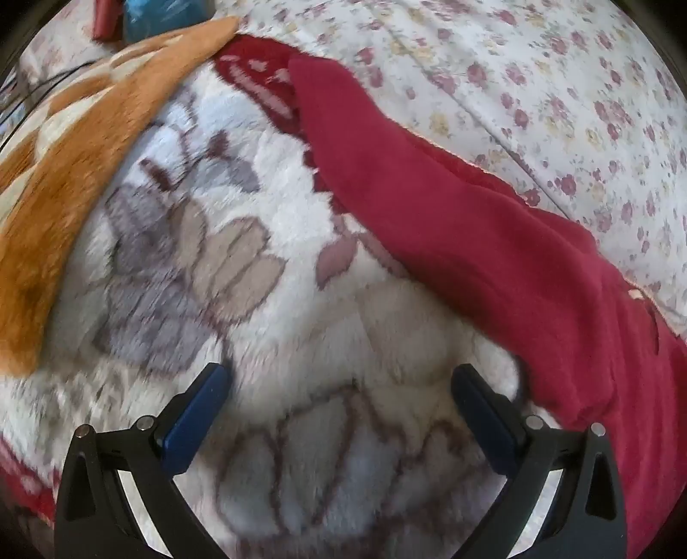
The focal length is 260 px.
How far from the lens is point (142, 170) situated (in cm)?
10.8

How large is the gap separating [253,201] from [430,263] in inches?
4.92

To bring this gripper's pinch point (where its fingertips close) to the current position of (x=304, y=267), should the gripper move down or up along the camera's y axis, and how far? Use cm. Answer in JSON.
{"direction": "up", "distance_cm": 4.7}

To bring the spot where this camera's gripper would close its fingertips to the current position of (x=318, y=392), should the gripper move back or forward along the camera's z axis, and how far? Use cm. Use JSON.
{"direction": "back", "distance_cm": 2.3}

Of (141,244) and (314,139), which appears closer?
(141,244)

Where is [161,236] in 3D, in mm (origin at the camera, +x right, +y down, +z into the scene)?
(-104, -30, 126)

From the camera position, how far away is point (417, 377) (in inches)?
4.39

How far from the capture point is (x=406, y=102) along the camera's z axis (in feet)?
0.792

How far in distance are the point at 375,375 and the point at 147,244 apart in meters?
0.139

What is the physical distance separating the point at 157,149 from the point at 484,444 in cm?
21.8

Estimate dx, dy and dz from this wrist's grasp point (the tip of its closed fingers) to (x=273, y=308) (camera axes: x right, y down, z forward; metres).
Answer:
(-0.034, -0.024, 0.001)

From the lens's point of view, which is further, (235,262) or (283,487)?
(235,262)

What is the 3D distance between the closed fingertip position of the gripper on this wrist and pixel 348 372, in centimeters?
1.8

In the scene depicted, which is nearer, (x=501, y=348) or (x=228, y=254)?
(x=501, y=348)

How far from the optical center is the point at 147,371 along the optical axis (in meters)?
0.108

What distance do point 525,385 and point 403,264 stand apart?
0.329ft

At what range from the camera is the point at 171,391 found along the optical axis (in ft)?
0.341

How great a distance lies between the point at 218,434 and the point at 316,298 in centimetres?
8.4

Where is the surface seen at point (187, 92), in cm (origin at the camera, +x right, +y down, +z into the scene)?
(-11.2, -14.4, 12.9)

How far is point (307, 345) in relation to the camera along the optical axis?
12.1cm

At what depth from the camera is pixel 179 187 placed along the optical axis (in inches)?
5.08

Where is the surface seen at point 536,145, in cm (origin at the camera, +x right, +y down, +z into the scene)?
(22.4, -16.2, 20.5)

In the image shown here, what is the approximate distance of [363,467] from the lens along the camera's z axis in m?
0.086

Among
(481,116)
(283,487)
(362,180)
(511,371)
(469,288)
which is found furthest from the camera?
(481,116)

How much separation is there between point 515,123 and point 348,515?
0.360m

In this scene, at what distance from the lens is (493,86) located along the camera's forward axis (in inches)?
7.62

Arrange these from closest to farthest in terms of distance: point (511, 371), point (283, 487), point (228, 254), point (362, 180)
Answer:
1. point (283, 487)
2. point (511, 371)
3. point (228, 254)
4. point (362, 180)
